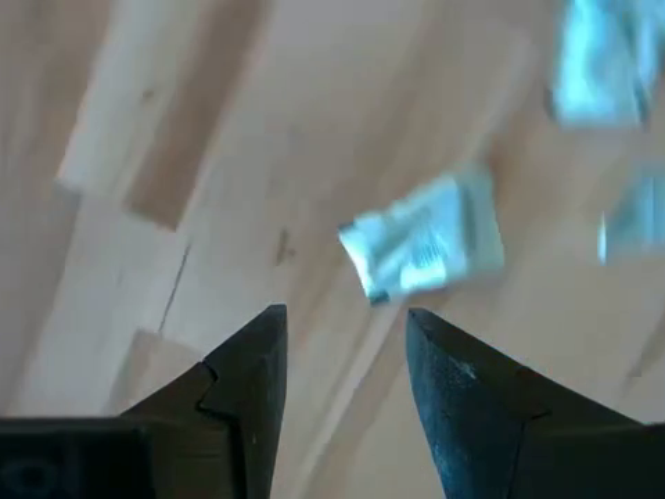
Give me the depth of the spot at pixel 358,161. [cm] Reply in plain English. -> Estimated at 15.9 centimeters.
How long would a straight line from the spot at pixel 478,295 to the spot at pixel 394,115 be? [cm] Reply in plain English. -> Roughly 7.5 centimeters in a straight line.
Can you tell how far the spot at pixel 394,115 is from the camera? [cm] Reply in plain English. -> Estimated at 15.7 centimeters.
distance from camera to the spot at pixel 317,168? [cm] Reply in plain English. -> It's roughly 15.8 centimeters from the lens.
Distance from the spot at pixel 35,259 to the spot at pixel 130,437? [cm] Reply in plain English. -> Straight line: 15.0 centimeters.
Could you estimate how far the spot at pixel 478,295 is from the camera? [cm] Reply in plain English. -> It's 17.6 centimeters away.
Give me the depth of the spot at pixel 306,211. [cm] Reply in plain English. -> It's about 16.1 centimeters away.
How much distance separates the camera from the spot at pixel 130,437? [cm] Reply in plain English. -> About 3.4 centimeters.
